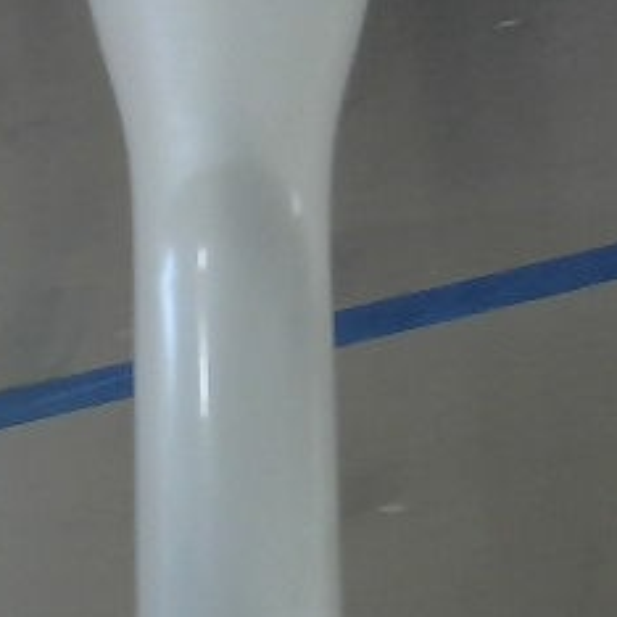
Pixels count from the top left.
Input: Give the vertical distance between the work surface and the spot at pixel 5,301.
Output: About 0.0 in.
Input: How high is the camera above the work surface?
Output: About 10.9 in.
